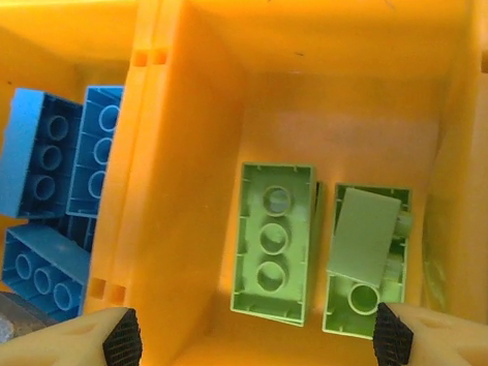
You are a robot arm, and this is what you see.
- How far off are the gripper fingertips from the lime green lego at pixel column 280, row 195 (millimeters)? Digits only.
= 83
